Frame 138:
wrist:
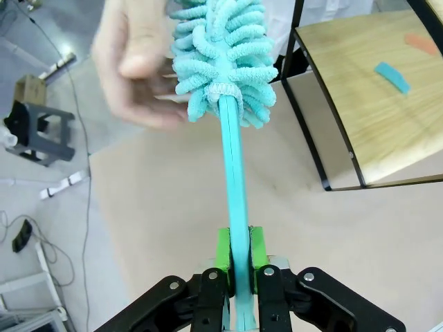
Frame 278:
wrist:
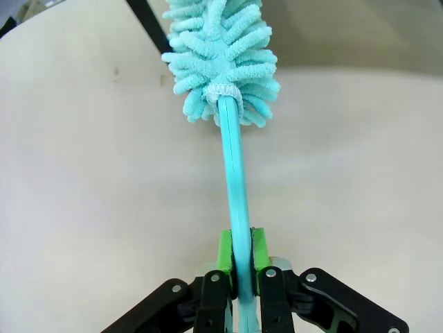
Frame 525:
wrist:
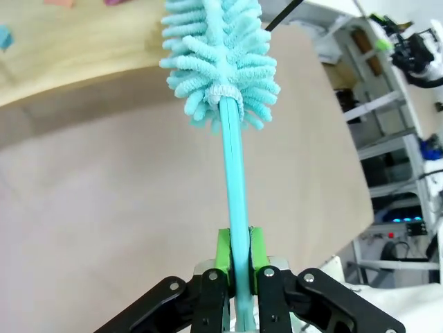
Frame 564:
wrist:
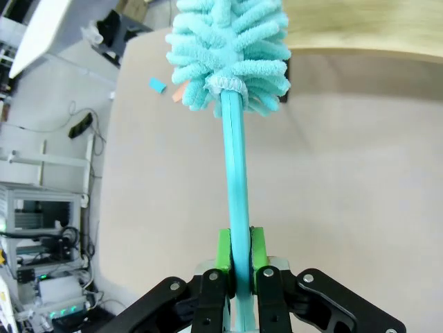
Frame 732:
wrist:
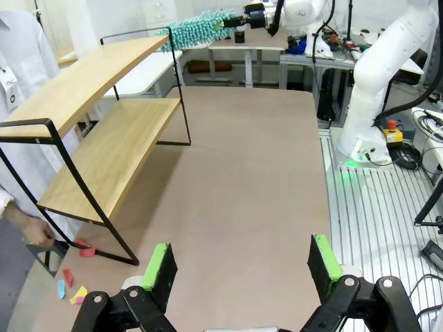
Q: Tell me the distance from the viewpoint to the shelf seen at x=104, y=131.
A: Roughly 0.576 m.
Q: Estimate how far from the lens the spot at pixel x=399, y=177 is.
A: About 0.767 m from the camera.
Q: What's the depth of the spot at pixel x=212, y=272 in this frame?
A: Around 0.472 m.
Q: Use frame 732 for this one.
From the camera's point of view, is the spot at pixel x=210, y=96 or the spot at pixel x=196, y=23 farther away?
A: The farther one is the spot at pixel x=210, y=96.
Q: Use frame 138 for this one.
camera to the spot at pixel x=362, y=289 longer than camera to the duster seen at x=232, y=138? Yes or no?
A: Yes.
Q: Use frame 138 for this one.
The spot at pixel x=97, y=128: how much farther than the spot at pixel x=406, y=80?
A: by 1.259 m
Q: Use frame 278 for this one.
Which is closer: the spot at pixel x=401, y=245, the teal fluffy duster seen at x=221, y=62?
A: the teal fluffy duster seen at x=221, y=62
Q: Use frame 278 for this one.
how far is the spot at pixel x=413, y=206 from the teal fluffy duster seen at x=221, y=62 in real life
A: Looks like 0.235 m.
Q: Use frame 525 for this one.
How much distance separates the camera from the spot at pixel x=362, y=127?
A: Its depth is about 2.184 m.
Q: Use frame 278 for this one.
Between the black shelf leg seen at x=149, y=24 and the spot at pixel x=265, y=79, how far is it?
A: 0.078 m or so.
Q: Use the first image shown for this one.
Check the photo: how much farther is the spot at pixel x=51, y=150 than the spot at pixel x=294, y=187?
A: by 0.886 m
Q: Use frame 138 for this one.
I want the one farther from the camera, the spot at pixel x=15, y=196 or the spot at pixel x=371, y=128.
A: The spot at pixel x=15, y=196, by depth.
